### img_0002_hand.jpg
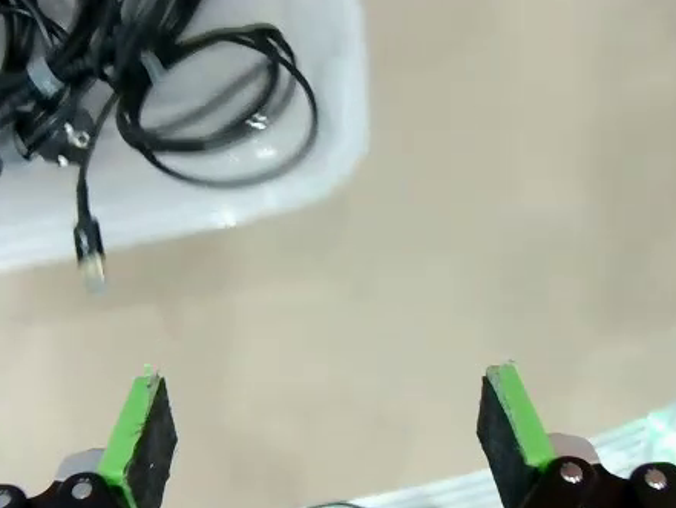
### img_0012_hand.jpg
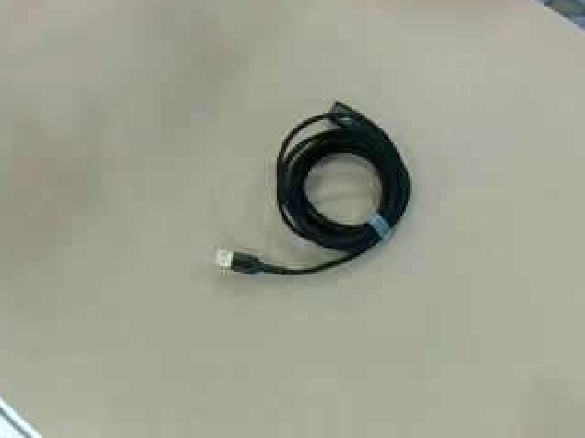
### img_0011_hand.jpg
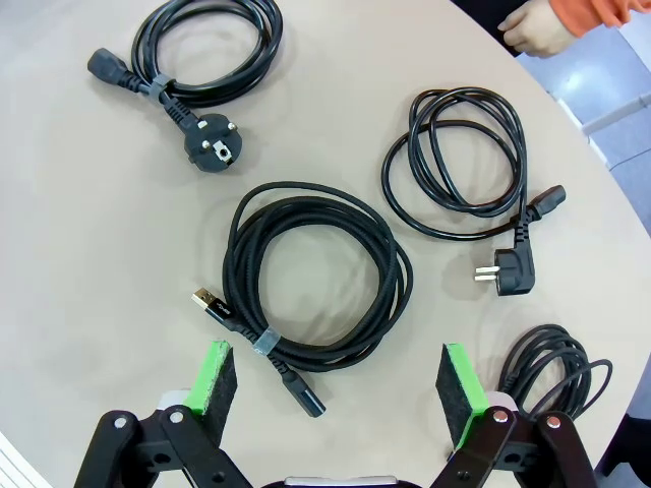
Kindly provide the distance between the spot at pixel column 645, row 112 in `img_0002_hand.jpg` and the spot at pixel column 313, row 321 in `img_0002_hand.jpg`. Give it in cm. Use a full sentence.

Going straight from the spot at pixel column 645, row 112 in `img_0002_hand.jpg` to the spot at pixel column 313, row 321 in `img_0002_hand.jpg` covers 32.5 cm.

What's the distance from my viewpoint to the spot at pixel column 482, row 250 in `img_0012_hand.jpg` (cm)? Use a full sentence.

The distance between the lens and the spot at pixel column 482, row 250 in `img_0012_hand.jpg` is 53.8 cm.

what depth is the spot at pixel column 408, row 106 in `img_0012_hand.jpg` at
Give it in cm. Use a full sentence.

The camera sees the spot at pixel column 408, row 106 in `img_0012_hand.jpg` at a depth of 58.6 cm.

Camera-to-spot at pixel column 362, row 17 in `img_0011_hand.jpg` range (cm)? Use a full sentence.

In camera coordinates, the spot at pixel column 362, row 17 in `img_0011_hand.jpg` has a depth of 29.2 cm.

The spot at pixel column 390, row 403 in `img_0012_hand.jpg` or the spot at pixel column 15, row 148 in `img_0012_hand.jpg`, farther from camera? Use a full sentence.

Of the spot at pixel column 390, row 403 in `img_0012_hand.jpg` and the spot at pixel column 15, row 148 in `img_0012_hand.jpg`, the more distant from the viewpoint is the spot at pixel column 15, row 148 in `img_0012_hand.jpg`.

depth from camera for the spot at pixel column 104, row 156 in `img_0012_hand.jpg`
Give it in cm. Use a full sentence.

By my estimate, the spot at pixel column 104, row 156 in `img_0012_hand.jpg` is 58.7 cm from the camera.

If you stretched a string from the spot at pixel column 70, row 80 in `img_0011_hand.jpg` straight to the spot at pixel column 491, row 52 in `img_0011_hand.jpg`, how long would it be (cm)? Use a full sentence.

As the crow flies, the spot at pixel column 70, row 80 in `img_0011_hand.jpg` to the spot at pixel column 491, row 52 in `img_0011_hand.jpg` is 40.2 cm.

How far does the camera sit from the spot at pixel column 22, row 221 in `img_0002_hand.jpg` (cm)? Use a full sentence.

The photo places the spot at pixel column 22, row 221 in `img_0002_hand.jpg` at a depth of 35.3 cm.

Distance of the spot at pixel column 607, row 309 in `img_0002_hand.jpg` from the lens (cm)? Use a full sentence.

The distance from the camera to the spot at pixel column 607, row 309 in `img_0002_hand.jpg` is 47.7 cm.

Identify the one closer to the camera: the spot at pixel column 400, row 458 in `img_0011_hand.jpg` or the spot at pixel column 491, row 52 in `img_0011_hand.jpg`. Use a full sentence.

Weighing the spot at pixel column 400, row 458 in `img_0011_hand.jpg` against the spot at pixel column 491, row 52 in `img_0011_hand.jpg` for camera distance, the nearer is the spot at pixel column 400, row 458 in `img_0011_hand.jpg`.

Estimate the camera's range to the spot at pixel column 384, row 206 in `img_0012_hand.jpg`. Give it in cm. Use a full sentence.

The camera sees the spot at pixel column 384, row 206 in `img_0012_hand.jpg` at a depth of 54.2 cm.

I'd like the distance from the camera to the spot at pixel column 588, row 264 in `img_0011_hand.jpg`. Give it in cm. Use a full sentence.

The estimated depth of the spot at pixel column 588, row 264 in `img_0011_hand.jpg` from the camera is 31.1 cm.

